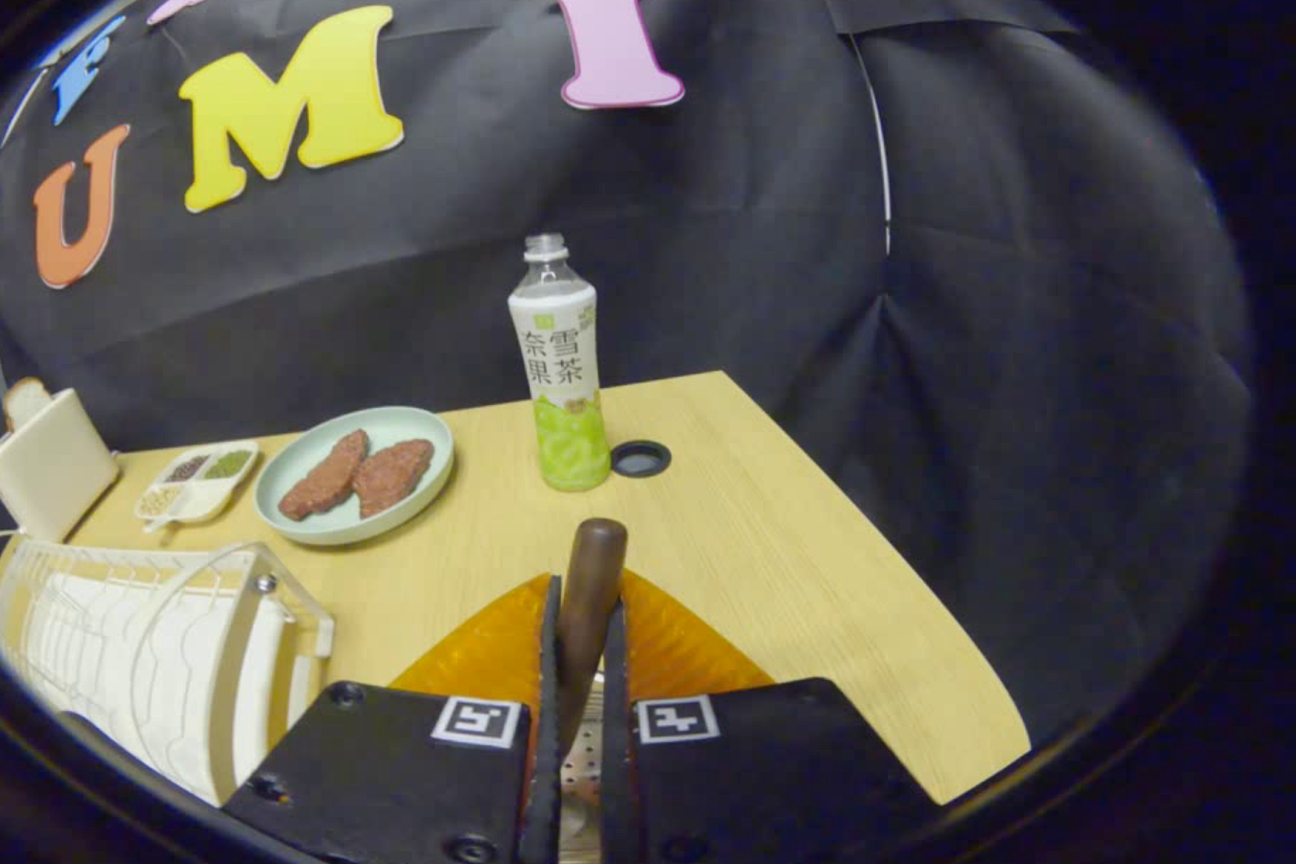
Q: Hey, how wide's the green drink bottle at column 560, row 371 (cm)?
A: Around 4.6 centimetres.
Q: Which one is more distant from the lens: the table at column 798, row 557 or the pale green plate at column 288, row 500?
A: The pale green plate.
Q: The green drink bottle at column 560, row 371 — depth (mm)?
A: Around 283 millimetres.
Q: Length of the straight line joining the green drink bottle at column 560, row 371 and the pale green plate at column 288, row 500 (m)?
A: Around 0.271 metres.
